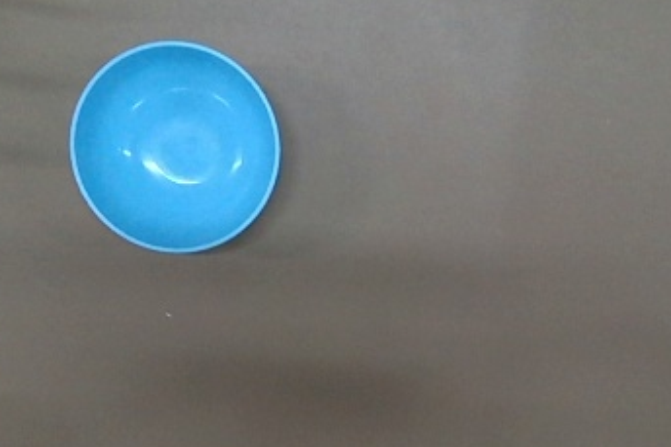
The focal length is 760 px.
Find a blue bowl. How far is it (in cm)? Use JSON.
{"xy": [172, 125], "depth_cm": 51.7}
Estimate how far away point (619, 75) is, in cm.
52.5
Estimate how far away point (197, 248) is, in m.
0.506
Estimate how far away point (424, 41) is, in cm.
52.1
